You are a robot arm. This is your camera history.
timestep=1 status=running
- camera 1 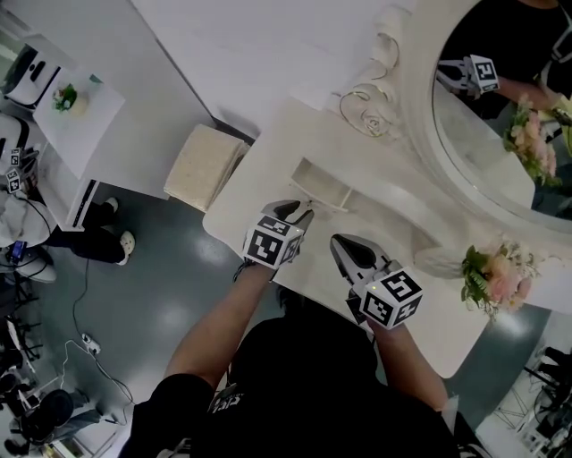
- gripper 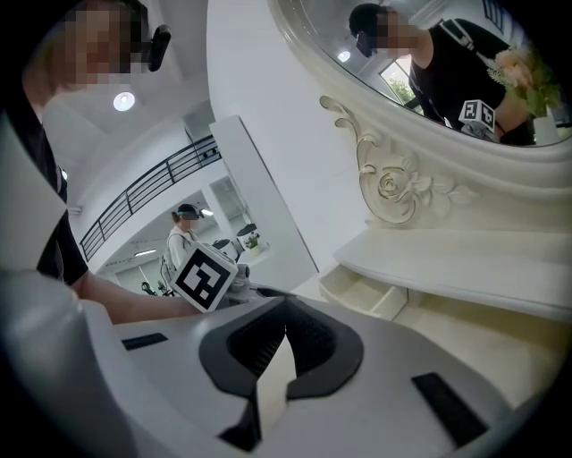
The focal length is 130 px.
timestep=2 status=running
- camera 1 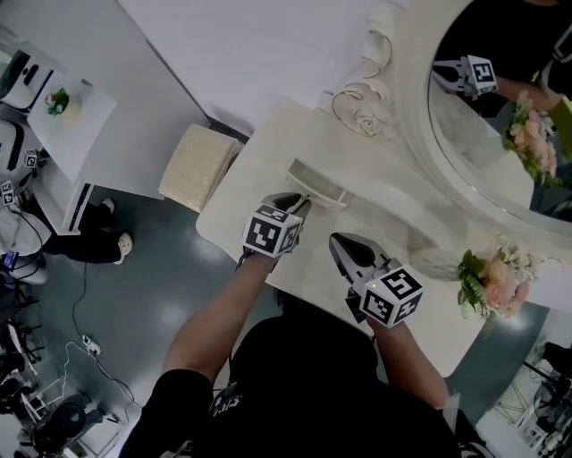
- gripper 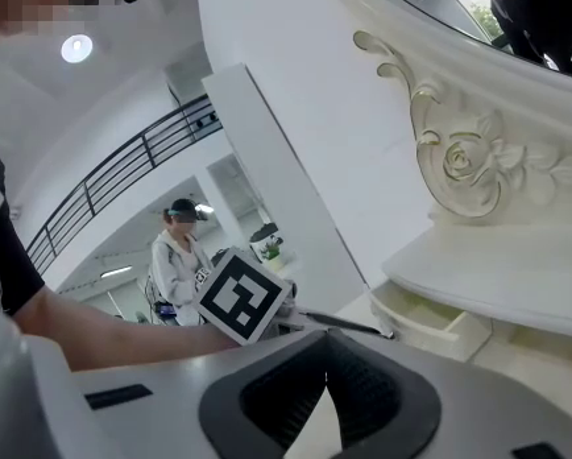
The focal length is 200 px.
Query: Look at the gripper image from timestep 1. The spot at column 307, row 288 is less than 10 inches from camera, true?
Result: No.
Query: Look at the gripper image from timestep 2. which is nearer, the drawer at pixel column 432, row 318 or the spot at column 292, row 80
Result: drawer at pixel column 432, row 318
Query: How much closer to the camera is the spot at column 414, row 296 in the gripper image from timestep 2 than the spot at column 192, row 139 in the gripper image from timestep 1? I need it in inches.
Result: 102.0
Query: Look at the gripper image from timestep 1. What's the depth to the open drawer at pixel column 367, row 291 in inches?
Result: 8.9
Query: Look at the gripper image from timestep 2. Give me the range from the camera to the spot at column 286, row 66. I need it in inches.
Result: 20.8
